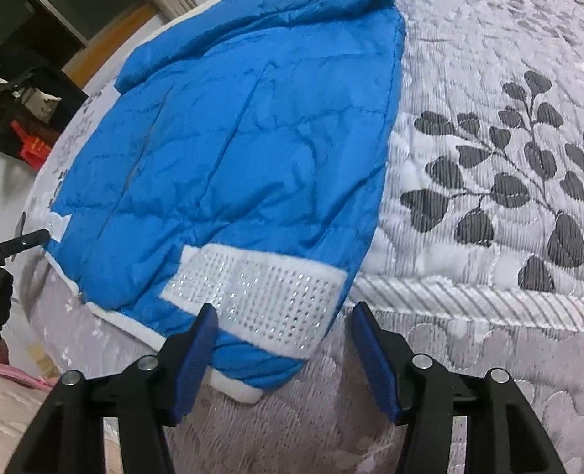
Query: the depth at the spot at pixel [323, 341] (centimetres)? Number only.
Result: 12.3
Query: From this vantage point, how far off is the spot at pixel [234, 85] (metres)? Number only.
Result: 0.199
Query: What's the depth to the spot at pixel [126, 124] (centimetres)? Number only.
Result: 28.2
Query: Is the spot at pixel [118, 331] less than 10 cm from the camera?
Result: no
